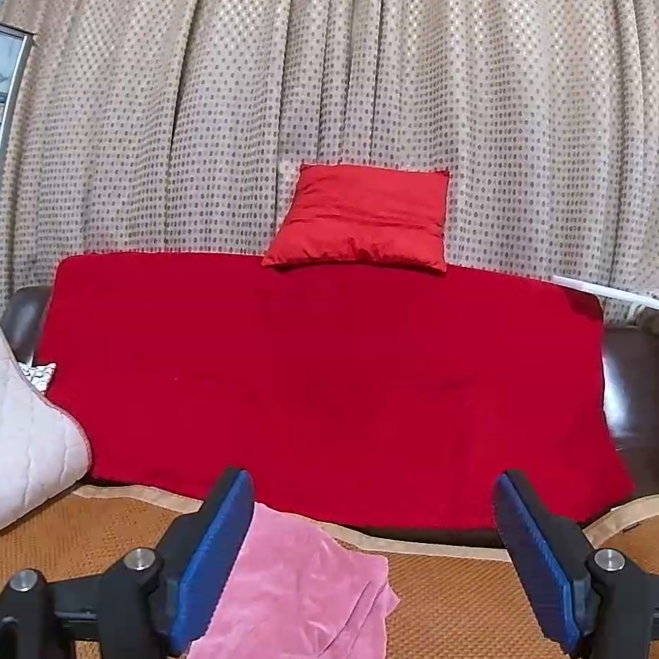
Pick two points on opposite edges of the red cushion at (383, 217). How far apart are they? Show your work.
Physical size ≈ 40.9 cm
Edge pixels: (287, 214), (444, 220)
Size in pixels = √((444 − 287)² + (220 − 214)²) = 157 px
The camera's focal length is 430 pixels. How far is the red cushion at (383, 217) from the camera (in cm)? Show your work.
Distance = focal length × physical size / size in pixels = 430 × 40.9 / 157 = 112.0 cm
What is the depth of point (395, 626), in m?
0.51
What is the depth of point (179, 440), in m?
0.84
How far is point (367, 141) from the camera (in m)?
1.15
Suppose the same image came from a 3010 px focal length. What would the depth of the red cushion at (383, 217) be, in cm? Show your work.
Distance = focal length × physical size / size in pixels = 3010 × 40.9 / 157 = 784.1 cm
